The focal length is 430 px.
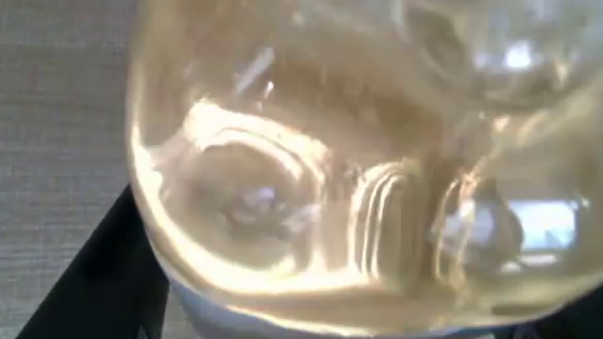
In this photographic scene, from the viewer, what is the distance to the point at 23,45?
0.20 m

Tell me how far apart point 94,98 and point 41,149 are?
35 millimetres

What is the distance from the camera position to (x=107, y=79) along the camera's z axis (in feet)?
0.67

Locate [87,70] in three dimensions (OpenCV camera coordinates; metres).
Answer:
(-0.105, -0.049, 0.203)

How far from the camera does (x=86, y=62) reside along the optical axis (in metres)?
0.20

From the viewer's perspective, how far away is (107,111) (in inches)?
7.71

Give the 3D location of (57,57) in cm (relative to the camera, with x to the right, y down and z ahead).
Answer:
(-12.0, -5.5, 20.2)

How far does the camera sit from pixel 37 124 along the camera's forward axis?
18.3 cm

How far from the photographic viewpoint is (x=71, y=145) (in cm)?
18.3

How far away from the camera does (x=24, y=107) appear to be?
18.5cm

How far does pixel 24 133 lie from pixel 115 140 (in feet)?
0.12

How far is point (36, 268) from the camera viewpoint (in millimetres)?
156

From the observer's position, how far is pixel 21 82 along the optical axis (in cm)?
19.0

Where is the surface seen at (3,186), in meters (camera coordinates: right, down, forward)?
(-0.122, 0.007, 0.166)

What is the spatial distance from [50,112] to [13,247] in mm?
64
